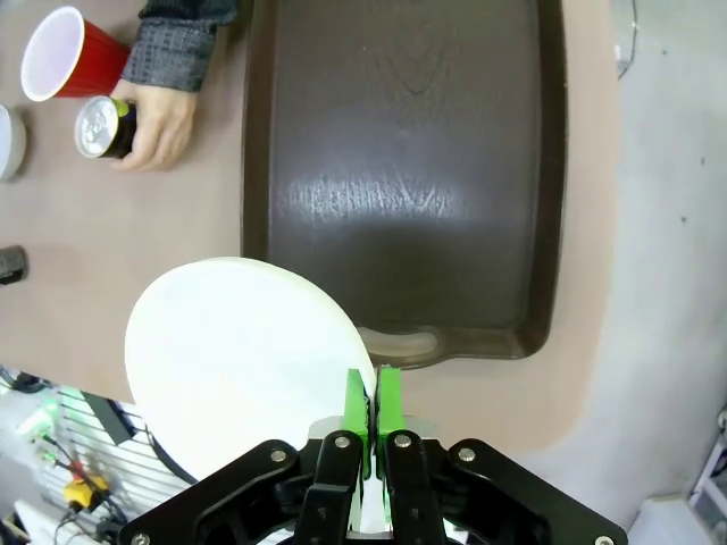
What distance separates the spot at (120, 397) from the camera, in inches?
Approx. 18.0 in.
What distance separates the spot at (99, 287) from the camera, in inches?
Approx. 16.7 in.
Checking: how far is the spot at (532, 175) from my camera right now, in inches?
Approx. 13.7 in.
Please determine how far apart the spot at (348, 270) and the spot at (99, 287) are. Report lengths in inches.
Approx. 12.2 in.
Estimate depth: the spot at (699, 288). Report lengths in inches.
Approx. 46.3 in.
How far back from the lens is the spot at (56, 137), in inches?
Approx. 15.4 in.
